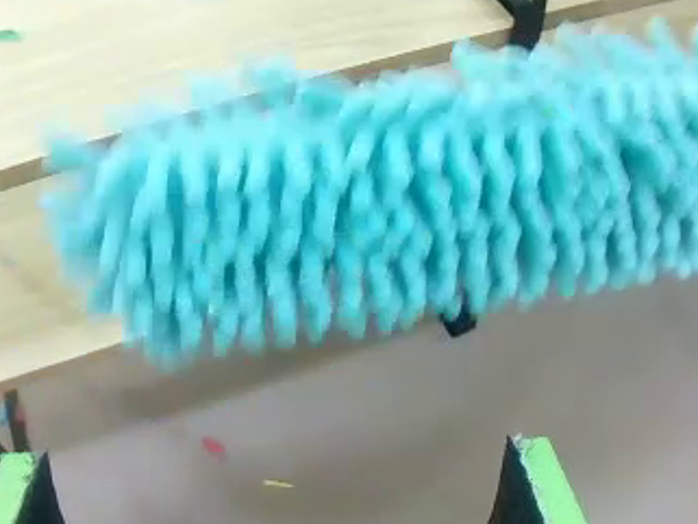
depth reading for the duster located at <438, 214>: 263 mm.
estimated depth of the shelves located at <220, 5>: 449 mm.
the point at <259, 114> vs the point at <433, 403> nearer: The point at <259, 114>.
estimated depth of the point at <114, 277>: 261 mm.
